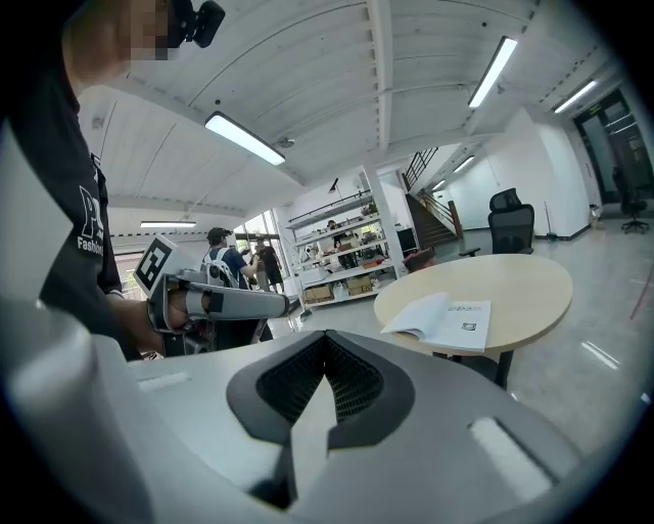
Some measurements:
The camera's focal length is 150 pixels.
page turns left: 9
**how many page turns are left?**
There are 9 page turns left.

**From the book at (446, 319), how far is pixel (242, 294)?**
~1.9 ft

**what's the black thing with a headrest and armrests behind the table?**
It's an office chair.

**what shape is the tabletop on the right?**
The tabletop is round.

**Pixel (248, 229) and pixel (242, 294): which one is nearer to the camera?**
Pixel (242, 294) is closer.

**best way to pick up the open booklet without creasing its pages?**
close it, then grip the spine

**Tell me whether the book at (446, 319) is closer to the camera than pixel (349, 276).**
Yes.

